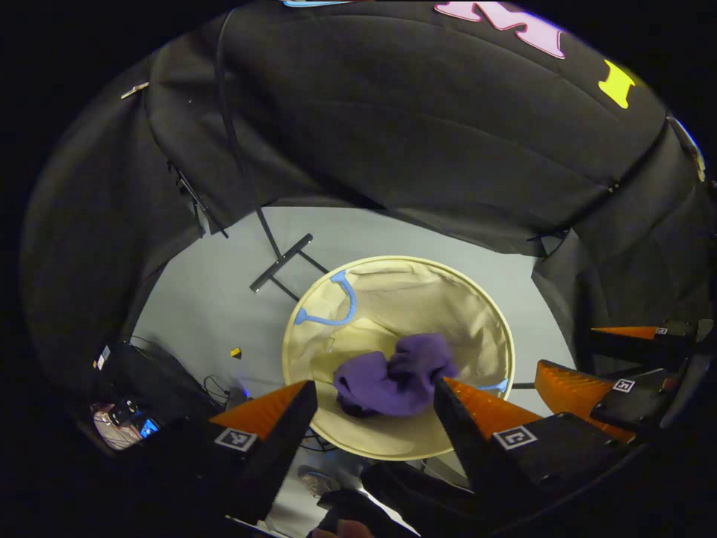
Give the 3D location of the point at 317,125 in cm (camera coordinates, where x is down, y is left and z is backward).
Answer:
(-46.9, 12.7, -56.5)

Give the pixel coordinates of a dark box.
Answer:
(143,377)

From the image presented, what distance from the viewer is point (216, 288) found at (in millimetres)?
779

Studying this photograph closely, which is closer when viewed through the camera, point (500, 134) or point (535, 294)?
point (500, 134)

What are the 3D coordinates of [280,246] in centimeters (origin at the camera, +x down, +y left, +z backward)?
(-10.2, 30.9, -90.3)

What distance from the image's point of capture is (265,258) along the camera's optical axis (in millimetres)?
860

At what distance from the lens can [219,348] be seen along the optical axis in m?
0.669

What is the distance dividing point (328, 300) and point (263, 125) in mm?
648

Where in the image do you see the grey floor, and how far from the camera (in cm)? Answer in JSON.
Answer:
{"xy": [210, 299], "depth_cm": 75.5}

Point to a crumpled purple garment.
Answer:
[393,377]

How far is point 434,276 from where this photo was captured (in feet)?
1.397

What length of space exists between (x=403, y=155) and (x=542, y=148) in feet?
1.382

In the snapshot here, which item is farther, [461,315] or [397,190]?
[397,190]

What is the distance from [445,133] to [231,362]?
1.008 m

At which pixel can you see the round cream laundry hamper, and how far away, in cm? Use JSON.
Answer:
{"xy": [314, 306], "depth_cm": 36.8}

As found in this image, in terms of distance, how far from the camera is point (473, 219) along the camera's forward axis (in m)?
0.799

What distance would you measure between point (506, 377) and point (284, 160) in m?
0.906

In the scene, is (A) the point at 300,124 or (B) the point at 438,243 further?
(B) the point at 438,243

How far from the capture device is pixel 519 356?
0.793 metres

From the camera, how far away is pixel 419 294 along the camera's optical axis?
48.0cm

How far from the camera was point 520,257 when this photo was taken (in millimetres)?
1000
